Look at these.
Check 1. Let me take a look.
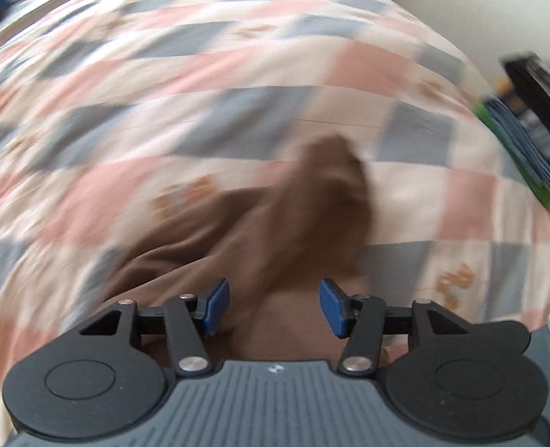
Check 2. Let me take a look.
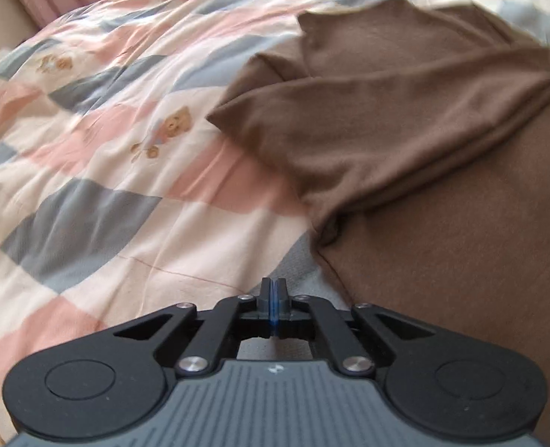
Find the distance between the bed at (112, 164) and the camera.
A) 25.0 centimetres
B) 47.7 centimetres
A

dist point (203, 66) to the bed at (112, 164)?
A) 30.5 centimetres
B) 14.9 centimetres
B

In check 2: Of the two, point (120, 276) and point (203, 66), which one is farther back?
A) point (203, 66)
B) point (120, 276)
A

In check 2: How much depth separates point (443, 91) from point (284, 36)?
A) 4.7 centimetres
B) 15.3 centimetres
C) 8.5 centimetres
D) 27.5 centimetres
C

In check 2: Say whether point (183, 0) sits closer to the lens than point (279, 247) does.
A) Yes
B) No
B

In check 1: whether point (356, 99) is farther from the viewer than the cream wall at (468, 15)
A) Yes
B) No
B

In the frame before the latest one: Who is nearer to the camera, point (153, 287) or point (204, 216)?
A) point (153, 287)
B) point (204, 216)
A

